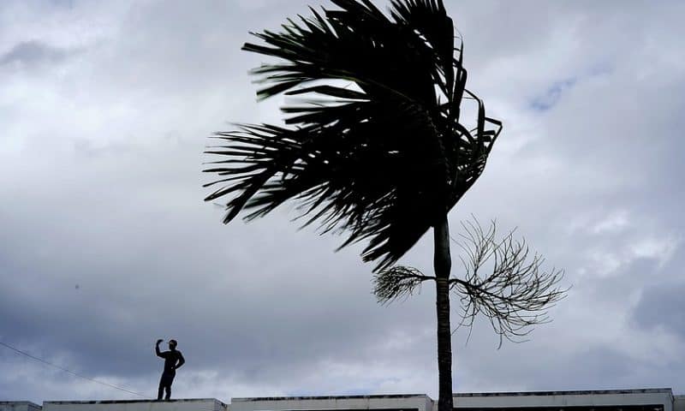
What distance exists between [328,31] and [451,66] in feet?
3.81

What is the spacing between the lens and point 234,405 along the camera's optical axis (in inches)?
729

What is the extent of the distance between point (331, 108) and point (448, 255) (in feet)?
5.70

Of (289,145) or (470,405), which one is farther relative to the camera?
(470,405)

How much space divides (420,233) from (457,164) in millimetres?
811

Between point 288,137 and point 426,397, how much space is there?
39.3 ft

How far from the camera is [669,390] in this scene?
53.0ft

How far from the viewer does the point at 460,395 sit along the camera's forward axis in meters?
17.3

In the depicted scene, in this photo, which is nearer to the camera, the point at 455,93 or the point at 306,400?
the point at 455,93

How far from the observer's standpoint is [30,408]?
19453 millimetres

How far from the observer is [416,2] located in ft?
23.6

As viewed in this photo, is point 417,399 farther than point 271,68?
Yes

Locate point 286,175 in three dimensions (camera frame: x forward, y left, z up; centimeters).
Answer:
(674, 46, 25)

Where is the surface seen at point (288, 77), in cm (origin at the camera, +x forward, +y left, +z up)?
(662, 43, 102)

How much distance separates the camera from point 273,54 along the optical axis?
21.0 ft

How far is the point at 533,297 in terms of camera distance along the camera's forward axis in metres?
7.80

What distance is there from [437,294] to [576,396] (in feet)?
35.8

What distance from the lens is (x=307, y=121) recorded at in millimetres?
6496

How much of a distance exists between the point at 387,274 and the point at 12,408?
558 inches

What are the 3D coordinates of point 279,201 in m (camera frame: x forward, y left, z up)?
(6.83, 0.52, 0.03)

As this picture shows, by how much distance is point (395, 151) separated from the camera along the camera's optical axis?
266 inches
